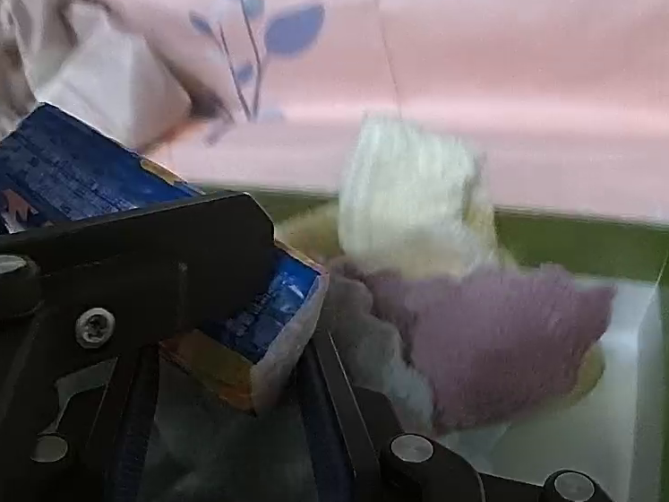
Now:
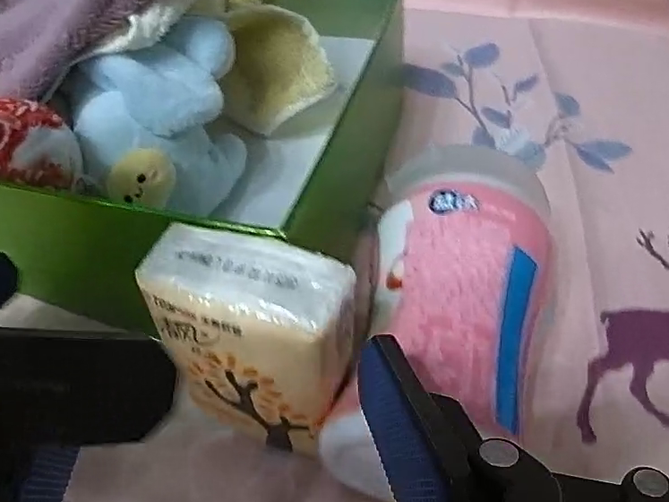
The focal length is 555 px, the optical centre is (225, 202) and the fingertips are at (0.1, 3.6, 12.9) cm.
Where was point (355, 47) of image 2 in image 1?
[630, 294]
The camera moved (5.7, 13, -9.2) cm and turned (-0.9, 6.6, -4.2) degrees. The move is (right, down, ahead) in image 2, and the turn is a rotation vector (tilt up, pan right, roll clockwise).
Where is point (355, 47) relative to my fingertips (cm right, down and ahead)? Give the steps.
In image 1: (630, 294)
Lens distortion: too large to triangulate
Depth ~ 29.7 cm
Right of the camera ~ 7.3 cm
Down from the camera ~ -8.7 cm
Offset = (right, down, depth) - fingertips = (7.3, -8.7, 29.7) - (0.1, 3.6, 12.9) = (7.2, -12.3, 16.8) cm
Between the fingers? no
